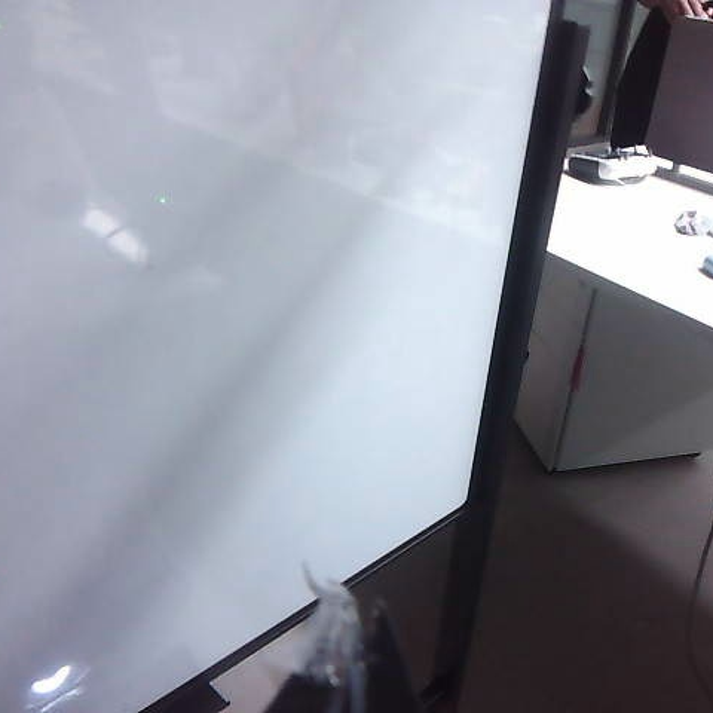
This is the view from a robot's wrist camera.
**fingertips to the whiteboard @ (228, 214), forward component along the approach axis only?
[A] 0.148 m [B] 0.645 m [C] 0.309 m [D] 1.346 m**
C

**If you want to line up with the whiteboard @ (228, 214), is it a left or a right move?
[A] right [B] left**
B

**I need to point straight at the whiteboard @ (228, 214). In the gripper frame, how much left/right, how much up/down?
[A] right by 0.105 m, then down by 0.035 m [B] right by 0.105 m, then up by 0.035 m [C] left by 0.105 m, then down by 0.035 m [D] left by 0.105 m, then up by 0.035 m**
C

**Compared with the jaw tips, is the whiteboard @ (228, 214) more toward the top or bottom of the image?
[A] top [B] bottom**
A

